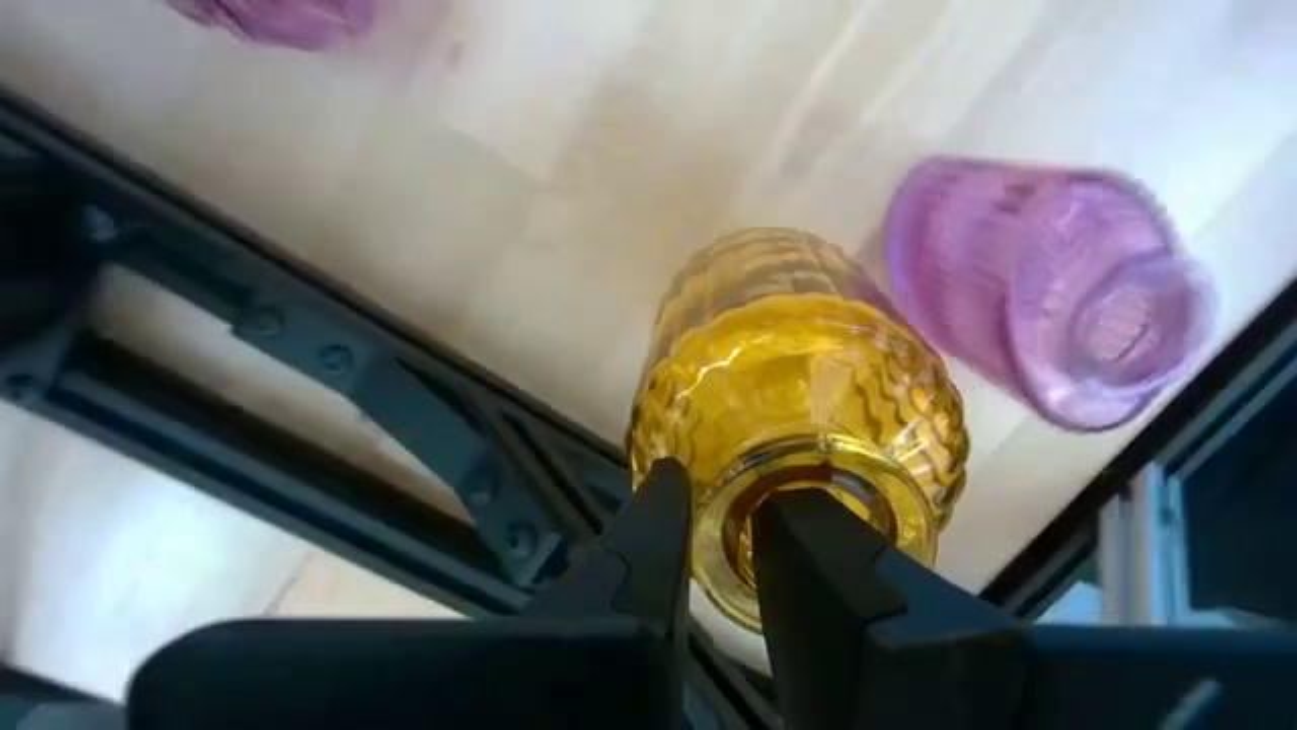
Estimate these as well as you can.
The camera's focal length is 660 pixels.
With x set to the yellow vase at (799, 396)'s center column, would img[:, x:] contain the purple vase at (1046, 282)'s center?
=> Yes
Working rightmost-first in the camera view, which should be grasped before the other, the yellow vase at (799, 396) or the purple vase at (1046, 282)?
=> The purple vase
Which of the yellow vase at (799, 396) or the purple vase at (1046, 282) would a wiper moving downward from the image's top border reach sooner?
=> The purple vase
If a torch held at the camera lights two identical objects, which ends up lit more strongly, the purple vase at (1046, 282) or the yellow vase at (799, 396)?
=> The yellow vase
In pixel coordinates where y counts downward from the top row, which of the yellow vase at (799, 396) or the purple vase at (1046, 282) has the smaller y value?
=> The purple vase
